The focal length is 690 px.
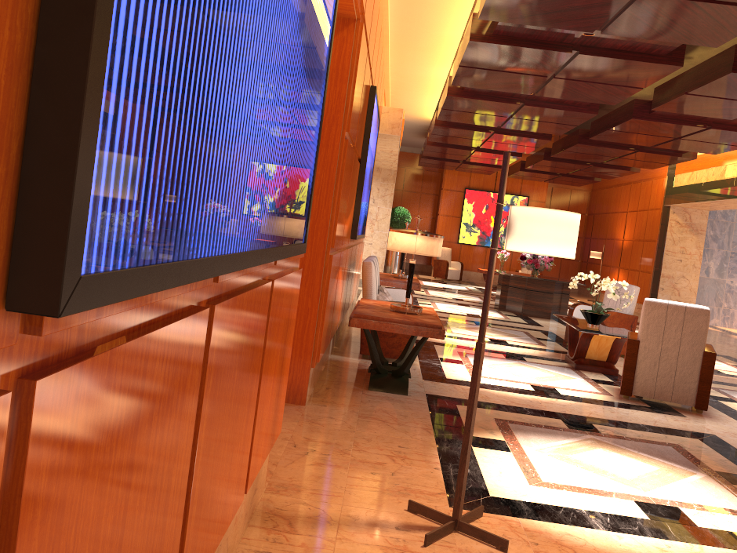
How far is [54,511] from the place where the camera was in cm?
89

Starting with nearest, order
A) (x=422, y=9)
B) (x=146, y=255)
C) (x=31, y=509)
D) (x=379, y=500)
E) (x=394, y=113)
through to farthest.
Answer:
(x=31, y=509), (x=146, y=255), (x=379, y=500), (x=422, y=9), (x=394, y=113)

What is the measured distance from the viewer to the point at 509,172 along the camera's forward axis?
20.2m

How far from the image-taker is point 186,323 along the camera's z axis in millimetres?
1367

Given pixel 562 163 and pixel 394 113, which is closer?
pixel 394 113

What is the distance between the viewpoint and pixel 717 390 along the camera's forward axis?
770 cm

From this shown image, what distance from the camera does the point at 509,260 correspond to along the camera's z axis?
21.6 metres

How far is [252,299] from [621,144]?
12.0 metres

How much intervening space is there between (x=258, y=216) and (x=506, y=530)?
7.05ft

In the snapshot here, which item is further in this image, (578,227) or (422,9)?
(422,9)

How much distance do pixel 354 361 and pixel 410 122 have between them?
507 inches

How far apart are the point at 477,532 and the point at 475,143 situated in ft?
39.5

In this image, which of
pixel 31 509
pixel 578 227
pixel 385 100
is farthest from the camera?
pixel 385 100

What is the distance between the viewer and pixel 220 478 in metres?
1.93

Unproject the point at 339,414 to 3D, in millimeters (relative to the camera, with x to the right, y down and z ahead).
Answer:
(-191, 918, 4673)

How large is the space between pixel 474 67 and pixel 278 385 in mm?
6195

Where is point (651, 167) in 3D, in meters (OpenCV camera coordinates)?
(5.92, -2.28, 14.48)

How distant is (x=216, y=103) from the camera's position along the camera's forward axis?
1.17m

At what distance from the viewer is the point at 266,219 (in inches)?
70.5

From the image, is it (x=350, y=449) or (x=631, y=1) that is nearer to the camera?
(x=350, y=449)

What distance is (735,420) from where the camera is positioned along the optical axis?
6.24 m

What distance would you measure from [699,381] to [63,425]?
6334 mm

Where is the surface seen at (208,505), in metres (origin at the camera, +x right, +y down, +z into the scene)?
(-0.42, 0.59, 1.83)
